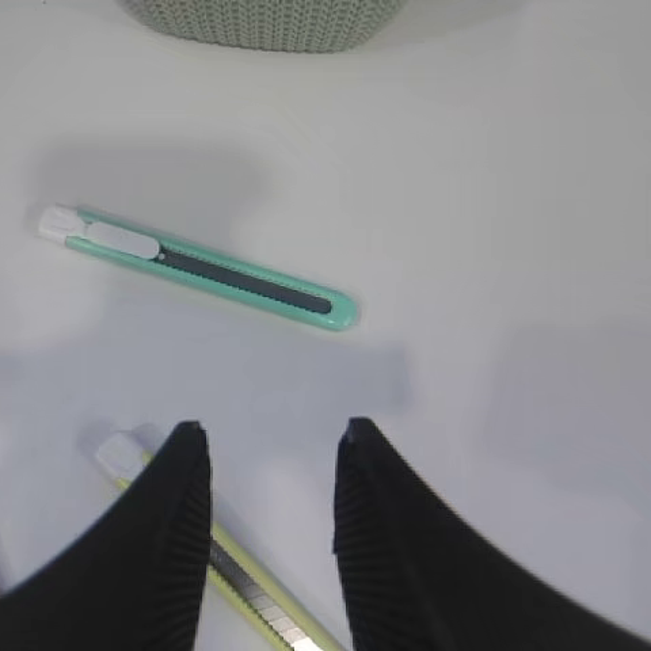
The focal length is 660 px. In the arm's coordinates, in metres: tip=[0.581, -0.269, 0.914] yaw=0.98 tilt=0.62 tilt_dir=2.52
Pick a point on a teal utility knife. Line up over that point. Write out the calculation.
Teal utility knife: at (102, 236)
Spot straight below the gripper: (255, 434)
Offset right in the image ≈ -0.058 m
Offset up in the image ≈ 0.076 m
Image right, in the arm's axes = (cos(yaw), sin(yaw)) = (cos(0.98), sin(0.98)) = (0.557, 0.830)
Image up, in the arm's axes = (-sin(yaw), cos(yaw)) = (-0.830, 0.557)
Move = offset right × image right + offset up × image up = -0.058 × (0.557, 0.830) + 0.076 × (-0.830, 0.557) = (-0.095, -0.006) m
New position = tip + move = (0.581, -0.269) + (-0.095, -0.006) = (0.486, -0.275) m
Length of the move = √((-0.095)² + (-0.006)²) = 0.095 m
Lined up already (within 0.02 m)? 0.095 ≥ 0.02, so no
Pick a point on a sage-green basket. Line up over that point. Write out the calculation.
Sage-green basket: at (286, 26)
Spot straight below the gripper: (255, 434)
Offset right in the image ≈ 0.014 m
Offset up in the image ≈ 0.162 m
Image right, in the arm's axes = (cos(yaw), sin(yaw)) = (cos(0.98), sin(0.98)) = (0.557, 0.830)
Image up, in the arm's axes = (-sin(yaw), cos(yaw)) = (-0.830, 0.557)
Move = offset right × image right + offset up × image up = 0.014 × (0.557, 0.830) + 0.162 × (-0.830, 0.557) = (-0.127, 0.102) m
New position = tip + move = (0.581, -0.269) + (-0.127, 0.102) = (0.454, -0.167) m
Length of the move = √((-0.127)² + 0.102²) = 0.163 m
Lined up already (within 0.02 m)? 0.163 ≥ 0.02, so no
